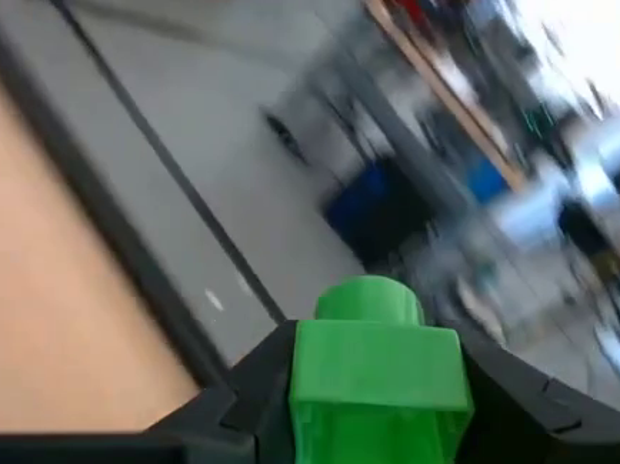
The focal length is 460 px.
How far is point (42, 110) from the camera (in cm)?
33.9
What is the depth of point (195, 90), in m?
2.30
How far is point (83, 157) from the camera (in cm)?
33.6
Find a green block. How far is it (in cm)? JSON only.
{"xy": [372, 393], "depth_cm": 7.5}
